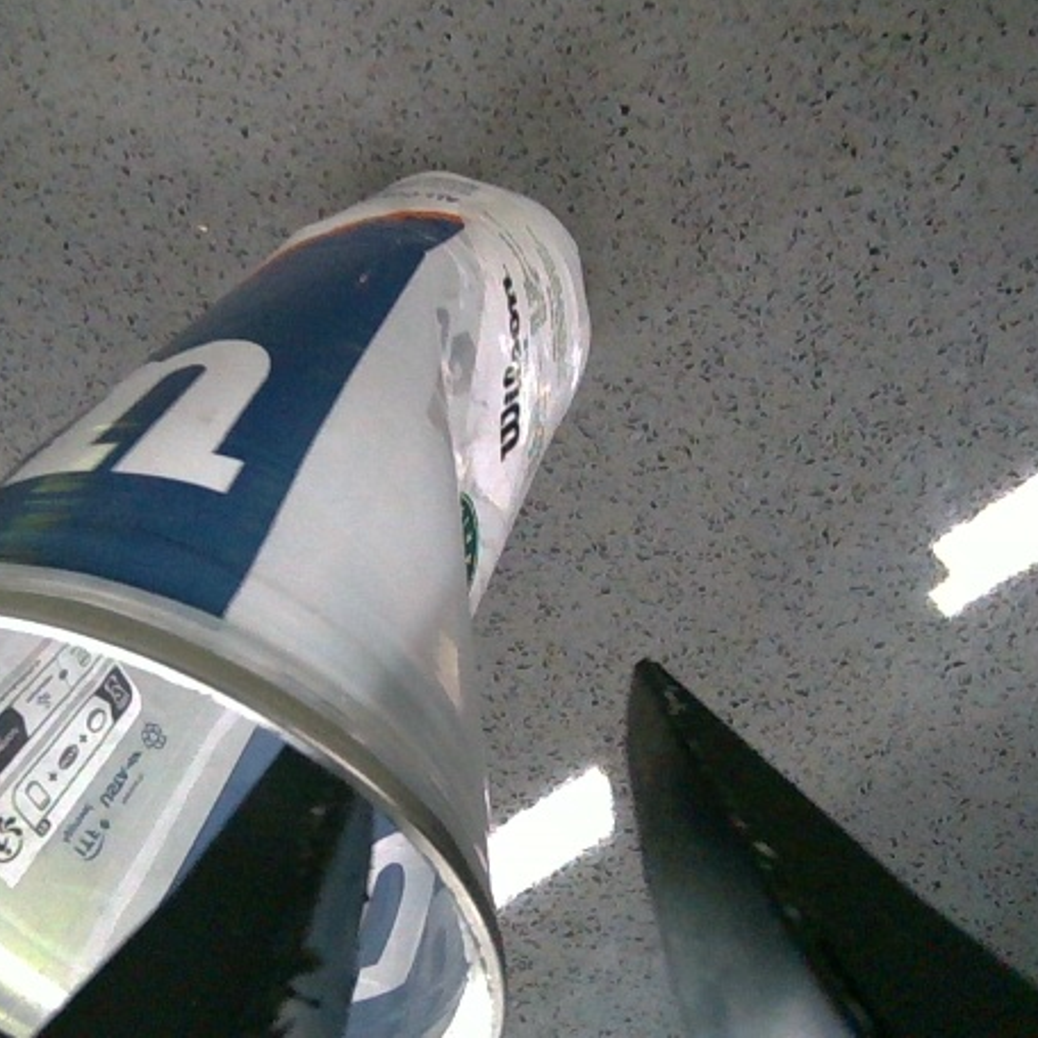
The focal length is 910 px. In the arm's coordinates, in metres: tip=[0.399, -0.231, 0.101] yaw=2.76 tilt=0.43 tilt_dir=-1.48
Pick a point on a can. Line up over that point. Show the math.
Can: at (290, 422)
Going straight down, the gripper lands at: (483, 696)
Error right in the picture ≈ -0.021 m
Error up in the picture ≈ 0.030 m
Picture right, in the arm's axes = (cos(yaw), sin(yaw)) = (cos(2.76), sin(2.76)) = (-0.928, 0.372)
Picture up, in the arm's axes = (-sin(yaw), cos(yaw)) = (-0.372, -0.928)
Move = error right × picture right + error up × picture up = -0.021 × (-0.928, 0.372) + 0.030 × (-0.372, -0.928) = (0.008, -0.036) m
Target = tip + move = (0.399, -0.231) + (0.008, -0.036) = (0.407, -0.267) m
Length of the move = √(0.008² + (-0.036)²) = 0.037 m
Lined up to begin with (within 0.02 m)? 0.037 ≥ 0.02, so no
